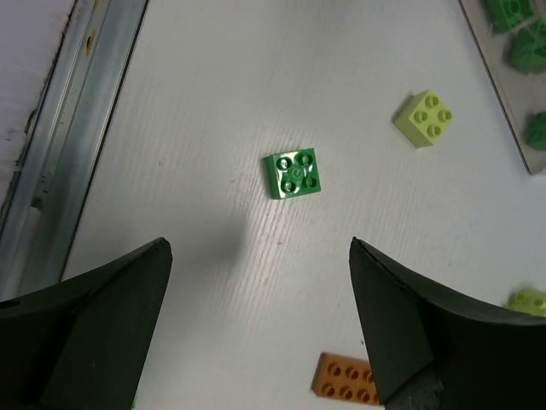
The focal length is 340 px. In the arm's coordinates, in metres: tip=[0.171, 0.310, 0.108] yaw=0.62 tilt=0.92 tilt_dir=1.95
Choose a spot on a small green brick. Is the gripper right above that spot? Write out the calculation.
Small green brick: at (293, 171)
Where the gripper would land: (225, 232)
Error right in the picture ≈ 0.044 m
Error up in the picture ≈ 0.043 m
Picture right, in the arm's axes = (cos(yaw), sin(yaw)) = (cos(0.62), sin(0.62)) = (0.814, 0.581)
Picture up, in the arm's axes = (-sin(yaw), cos(yaw)) = (-0.581, 0.814)
Move = error right · picture right + error up · picture up = 0.044 · (0.814, 0.581) + 0.043 · (-0.581, 0.814) = (0.011, 0.061) m
Target = tip + move = (0.171, 0.310) + (0.011, 0.061) = (0.182, 0.371) m
Length of the move = √(0.011² + 0.061²) = 0.062 m
Lined up (within 0.02 m)? 0.062 ≥ 0.02, so no
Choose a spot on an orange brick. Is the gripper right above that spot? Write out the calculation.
Orange brick: at (344, 379)
Where the gripper would land: (225, 232)
Error right in the picture ≈ 0.093 m
Error up in the picture ≈ -0.117 m
Picture right, in the arm's axes = (cos(yaw), sin(yaw)) = (cos(0.62), sin(0.62)) = (0.814, 0.581)
Picture up, in the arm's axes = (-sin(yaw), cos(yaw)) = (-0.581, 0.814)
Move = error right · picture right + error up · picture up = 0.093 · (0.814, 0.581) + (-0.117) · (-0.581, 0.814) = (0.144, -0.041) m
Target = tip + move = (0.171, 0.310) + (0.144, -0.041) = (0.315, 0.269) m
Length of the move = √(0.144² + (-0.041)²) = 0.150 m
Lined up (within 0.02 m)? 0.150 ≥ 0.02, so no
